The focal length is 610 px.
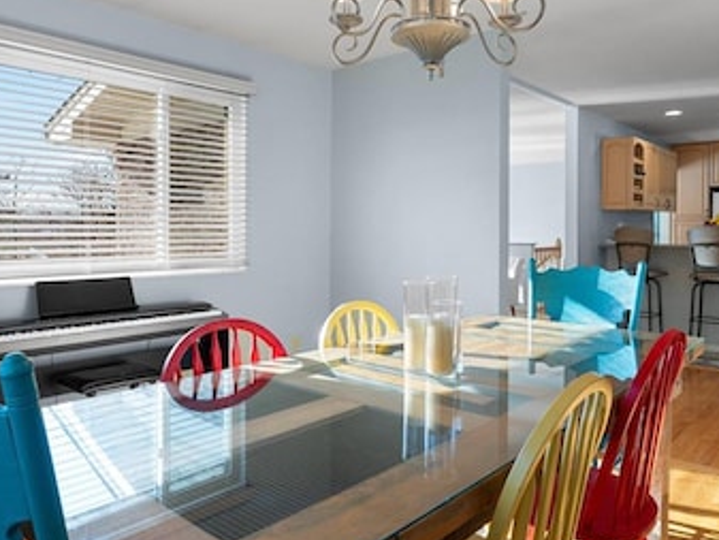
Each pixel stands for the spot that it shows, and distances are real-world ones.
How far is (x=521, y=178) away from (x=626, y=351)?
5.14 m

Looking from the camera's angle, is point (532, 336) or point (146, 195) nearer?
point (532, 336)

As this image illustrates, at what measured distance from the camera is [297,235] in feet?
13.8

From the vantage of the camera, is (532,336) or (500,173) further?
(500,173)

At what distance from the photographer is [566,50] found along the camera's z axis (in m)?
3.86

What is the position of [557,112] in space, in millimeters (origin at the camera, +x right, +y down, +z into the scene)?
(1877, -1498, 5589)

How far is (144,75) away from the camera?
3.32m

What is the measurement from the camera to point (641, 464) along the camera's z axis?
61.0 inches

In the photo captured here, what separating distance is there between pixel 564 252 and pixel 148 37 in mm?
3931

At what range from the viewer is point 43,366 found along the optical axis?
2729 mm

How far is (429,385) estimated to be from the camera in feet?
5.36

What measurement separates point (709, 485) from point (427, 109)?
260 cm

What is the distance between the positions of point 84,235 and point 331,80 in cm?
209

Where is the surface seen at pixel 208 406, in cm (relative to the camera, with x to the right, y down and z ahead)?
(-37, 33, 152)

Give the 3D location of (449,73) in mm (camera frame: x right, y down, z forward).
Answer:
(582, -1272, 3826)

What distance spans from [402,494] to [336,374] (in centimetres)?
78

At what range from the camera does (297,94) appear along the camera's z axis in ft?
13.6

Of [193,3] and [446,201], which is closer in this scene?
[193,3]

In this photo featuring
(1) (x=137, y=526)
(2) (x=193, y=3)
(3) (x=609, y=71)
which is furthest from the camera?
(3) (x=609, y=71)

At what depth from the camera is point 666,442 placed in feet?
6.91

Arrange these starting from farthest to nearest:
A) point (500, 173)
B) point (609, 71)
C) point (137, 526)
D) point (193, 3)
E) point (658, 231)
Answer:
point (658, 231), point (609, 71), point (500, 173), point (193, 3), point (137, 526)

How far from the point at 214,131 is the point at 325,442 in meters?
2.88

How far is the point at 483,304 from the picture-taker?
12.5 ft
